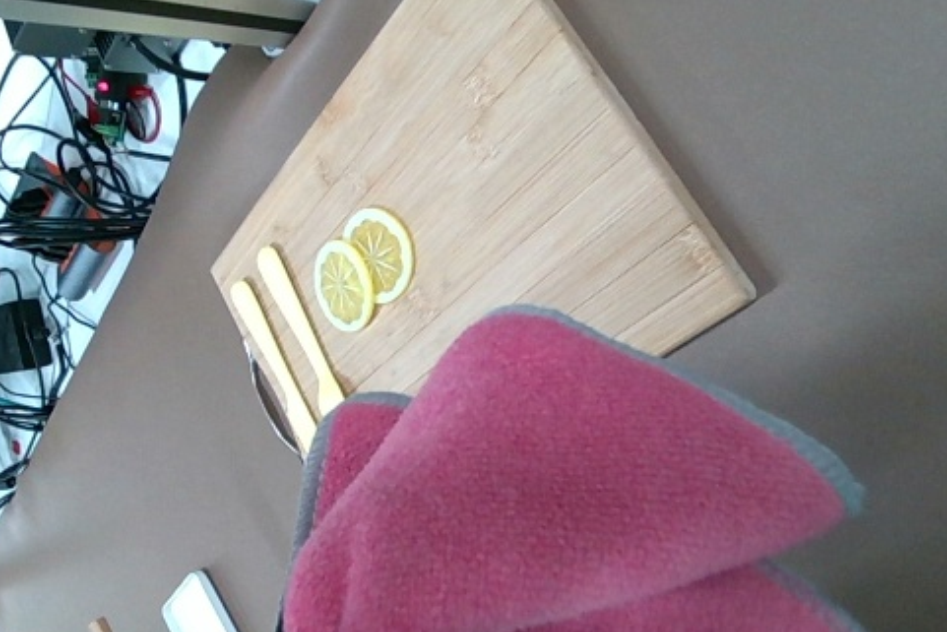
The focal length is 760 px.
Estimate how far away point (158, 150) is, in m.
0.65
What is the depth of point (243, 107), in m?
0.55
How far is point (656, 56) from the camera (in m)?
0.34
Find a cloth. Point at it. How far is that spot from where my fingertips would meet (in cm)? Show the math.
Where the fingertips would meet: pixel (342, 623), depth ≈ 16.4 cm
Cloth: pixel (560, 520), depth ≈ 13.7 cm
Ahead = object depth - fingertip depth = 13.7 - 16.4 = -2.7 cm
Right of the fingertips ≈ 4.1 cm
Down from the fingertips ≈ -2.8 cm
Distance = √(ahead² + right² + down²) = √((-2.7)² + 4.1² + (-2.8)²) = 5.7 cm
